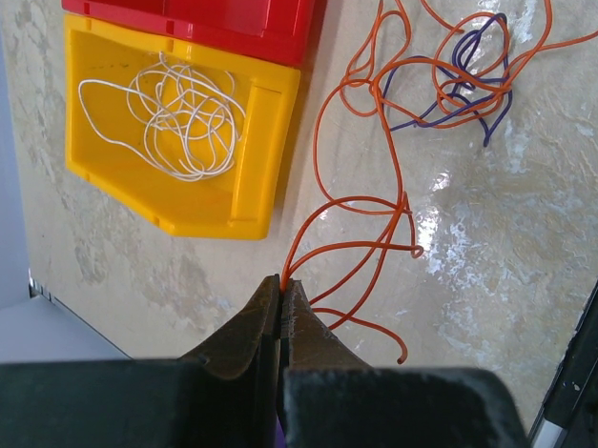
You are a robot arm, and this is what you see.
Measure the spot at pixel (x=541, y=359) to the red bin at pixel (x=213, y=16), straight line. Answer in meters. 0.327 m.
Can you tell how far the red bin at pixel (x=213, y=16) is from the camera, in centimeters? 29.0 cm.
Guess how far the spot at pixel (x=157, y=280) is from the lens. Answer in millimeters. 412 mm.
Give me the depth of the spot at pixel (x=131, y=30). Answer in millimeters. 231 mm.
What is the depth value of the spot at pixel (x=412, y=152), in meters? 0.227 m.
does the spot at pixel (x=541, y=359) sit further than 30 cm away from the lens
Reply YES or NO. NO.
